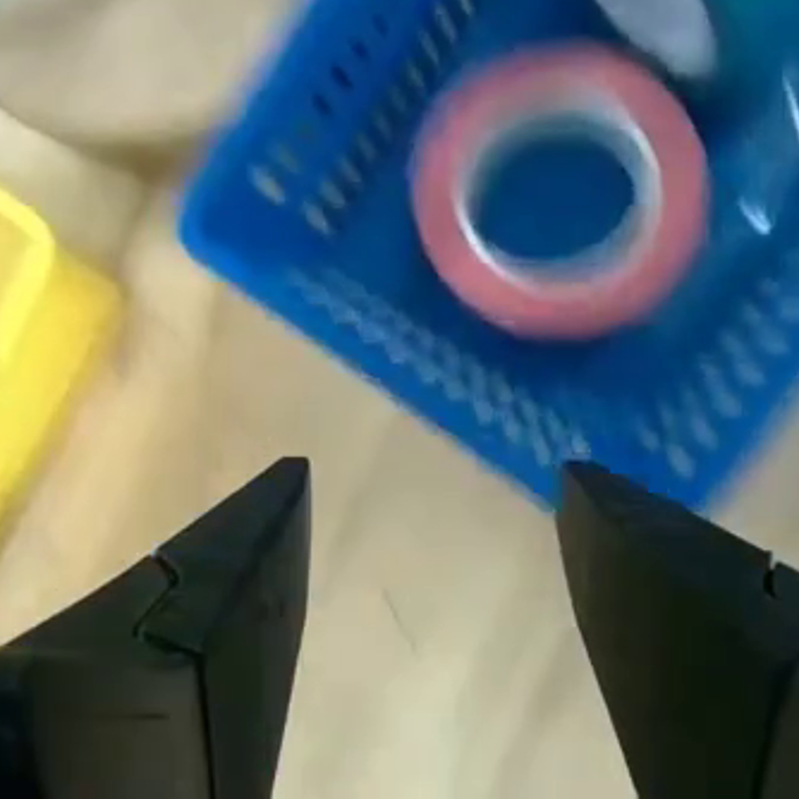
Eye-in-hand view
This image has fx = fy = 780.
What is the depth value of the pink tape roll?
0.172 metres

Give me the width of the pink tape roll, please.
0.058 metres

